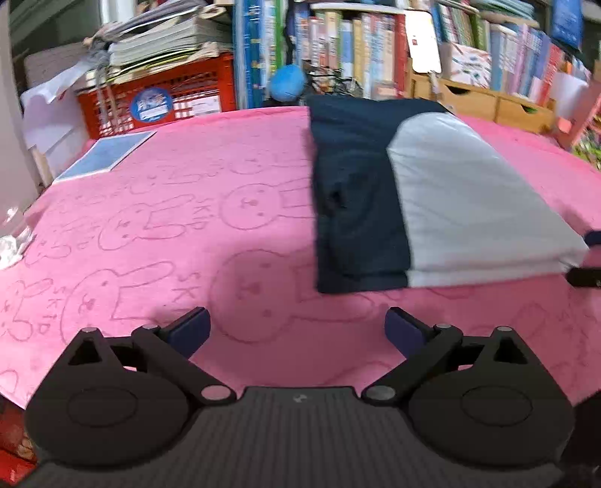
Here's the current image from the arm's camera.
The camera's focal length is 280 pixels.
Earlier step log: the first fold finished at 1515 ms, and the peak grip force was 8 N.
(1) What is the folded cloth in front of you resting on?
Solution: The bunny-patterned cover
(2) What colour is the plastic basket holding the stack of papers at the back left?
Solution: The basket is red-orange.
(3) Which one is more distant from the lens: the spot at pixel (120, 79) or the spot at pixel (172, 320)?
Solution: The spot at pixel (120, 79), it's more distant.
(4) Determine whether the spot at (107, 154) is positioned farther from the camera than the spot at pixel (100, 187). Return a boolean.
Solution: true
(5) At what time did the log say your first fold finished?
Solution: The first fold finished at 1515 ms.
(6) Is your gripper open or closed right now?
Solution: Open
